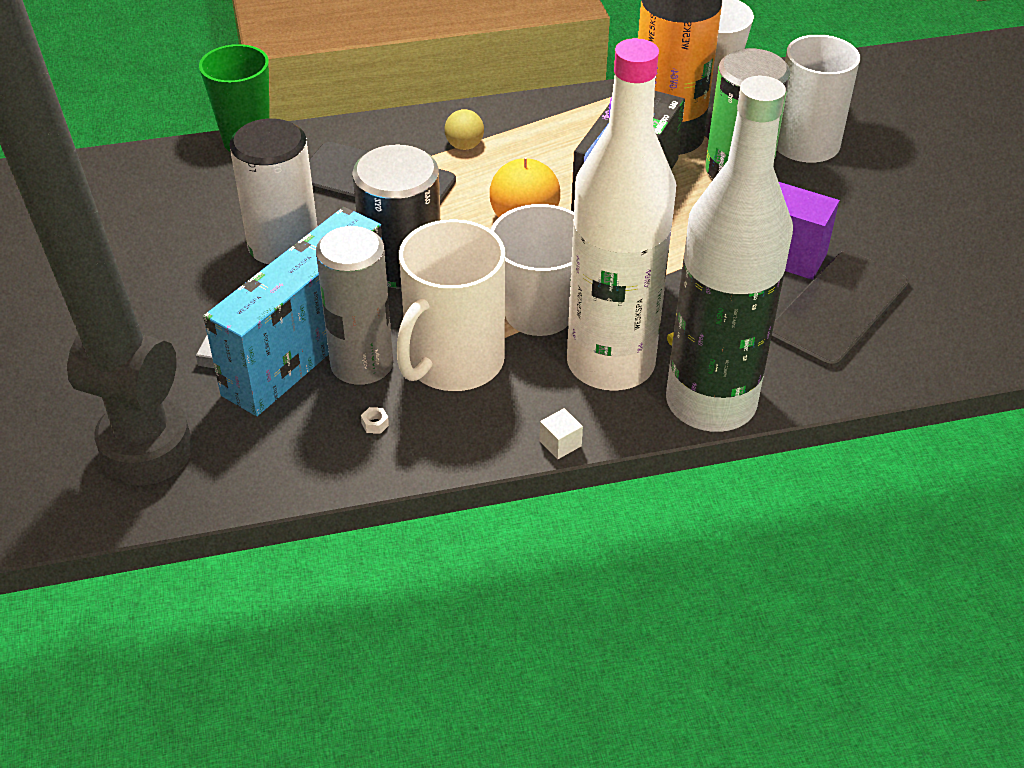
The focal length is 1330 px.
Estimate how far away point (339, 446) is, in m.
1.064
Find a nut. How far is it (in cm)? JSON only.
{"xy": [372, 415], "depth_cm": 108.1}
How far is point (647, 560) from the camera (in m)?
2.134
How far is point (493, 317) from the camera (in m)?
1.068
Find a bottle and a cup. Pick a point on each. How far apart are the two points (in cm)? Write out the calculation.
Bottle: pixel (621, 235), depth ≈ 99.0 cm
Cup: pixel (537, 247), depth ≈ 116.5 cm
Difference in the image plane ≈ 6.0 cm
Depth difference = 116.5 - 99.0 = 17.5 cm
Distance = √(difference in the image plane² + depth difference²) = √(6.0² + 17.5²) = 18.5 cm
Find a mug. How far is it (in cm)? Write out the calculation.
Pixel: (817, 97)
Edges: (800, 160), (827, 36)
Size in the image = √((827 - 800)² + (160 - 36)²) = 127 px
True size ≈ 12.3 cm
Distance = focal length · true size / size in the image = 1330 · 12.3 / 127 = 128.8 cm
